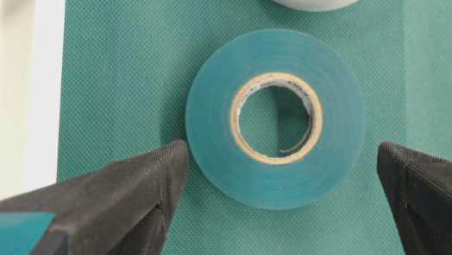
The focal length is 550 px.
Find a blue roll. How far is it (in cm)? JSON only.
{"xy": [288, 59], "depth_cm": 22.0}
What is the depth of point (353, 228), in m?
0.232
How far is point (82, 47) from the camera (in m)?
0.234
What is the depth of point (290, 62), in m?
0.220
